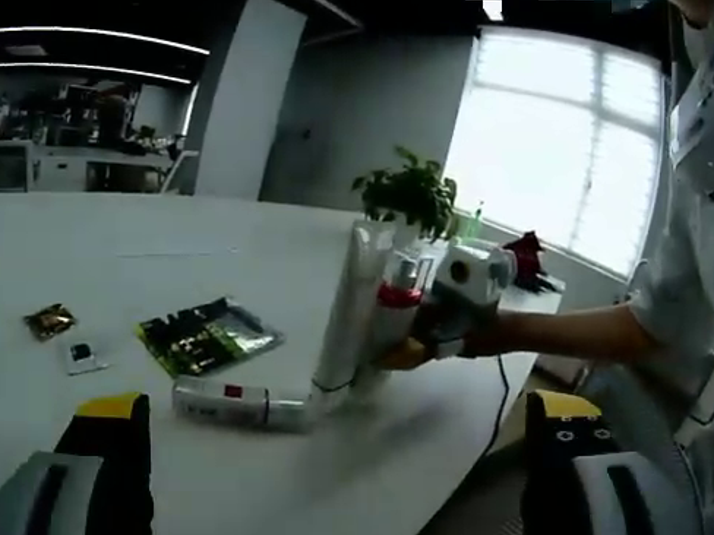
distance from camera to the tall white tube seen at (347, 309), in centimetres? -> I'd estimate 24.4 cm.
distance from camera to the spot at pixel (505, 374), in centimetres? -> I'd estimate 43.2 cm.
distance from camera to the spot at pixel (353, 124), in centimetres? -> I'd estimate 298.7 cm.
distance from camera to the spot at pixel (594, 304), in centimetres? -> I'd estimate 179.1 cm.
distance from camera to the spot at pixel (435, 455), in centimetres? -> I'd estimate 25.4 cm.
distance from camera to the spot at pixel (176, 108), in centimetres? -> I'd estimate 507.2 cm.
